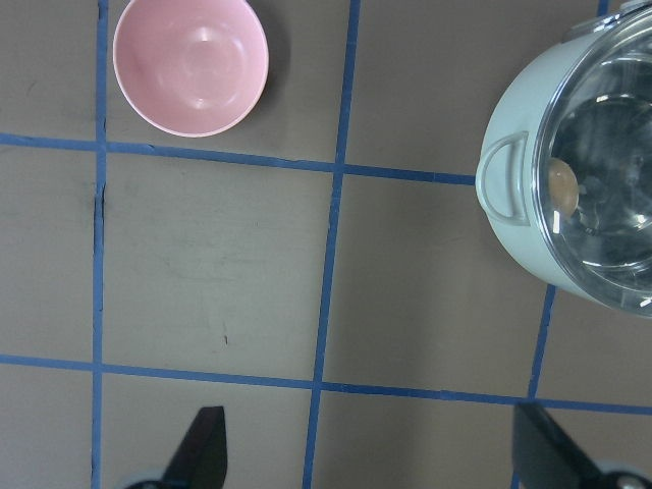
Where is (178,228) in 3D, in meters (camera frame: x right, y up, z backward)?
(-0.157, 0.015, -0.488)

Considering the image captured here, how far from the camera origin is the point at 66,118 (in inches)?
18.38

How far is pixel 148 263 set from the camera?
1.618 feet

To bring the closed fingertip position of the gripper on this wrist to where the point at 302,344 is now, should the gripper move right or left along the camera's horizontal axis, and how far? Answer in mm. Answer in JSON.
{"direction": "left", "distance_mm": 43}

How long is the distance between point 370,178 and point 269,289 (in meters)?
0.16

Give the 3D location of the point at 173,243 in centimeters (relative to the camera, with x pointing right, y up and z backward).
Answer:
(-16.3, 0.0, -49.0)

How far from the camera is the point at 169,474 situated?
11.1cm

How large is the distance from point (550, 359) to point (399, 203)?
0.24 m

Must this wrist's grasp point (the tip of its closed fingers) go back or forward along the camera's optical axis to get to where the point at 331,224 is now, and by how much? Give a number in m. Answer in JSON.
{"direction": "forward", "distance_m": 0.329}

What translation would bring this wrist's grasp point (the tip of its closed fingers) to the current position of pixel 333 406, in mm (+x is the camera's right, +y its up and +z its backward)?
(-8, -123, -364)

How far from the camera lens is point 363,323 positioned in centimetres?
50.8

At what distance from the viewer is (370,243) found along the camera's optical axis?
49.4cm

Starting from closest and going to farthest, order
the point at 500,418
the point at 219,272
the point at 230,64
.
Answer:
the point at 230,64, the point at 219,272, the point at 500,418

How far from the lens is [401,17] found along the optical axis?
455 mm

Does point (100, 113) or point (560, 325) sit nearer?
point (100, 113)

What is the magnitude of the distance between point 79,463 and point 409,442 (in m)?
0.37

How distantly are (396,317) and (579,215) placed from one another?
206 mm

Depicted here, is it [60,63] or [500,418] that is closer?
[60,63]

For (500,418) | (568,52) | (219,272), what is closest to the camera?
(568,52)

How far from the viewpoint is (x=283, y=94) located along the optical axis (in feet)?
1.53

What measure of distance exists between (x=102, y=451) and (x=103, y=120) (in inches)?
14.33

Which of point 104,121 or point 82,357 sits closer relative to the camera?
point 104,121

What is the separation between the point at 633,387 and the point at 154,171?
1.870 ft

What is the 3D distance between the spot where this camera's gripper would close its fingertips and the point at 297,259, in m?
0.34

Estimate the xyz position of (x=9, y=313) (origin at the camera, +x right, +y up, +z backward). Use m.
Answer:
(-0.342, -0.074, -0.500)

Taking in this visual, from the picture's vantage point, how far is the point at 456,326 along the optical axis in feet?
1.67

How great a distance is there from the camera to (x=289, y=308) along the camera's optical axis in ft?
1.65
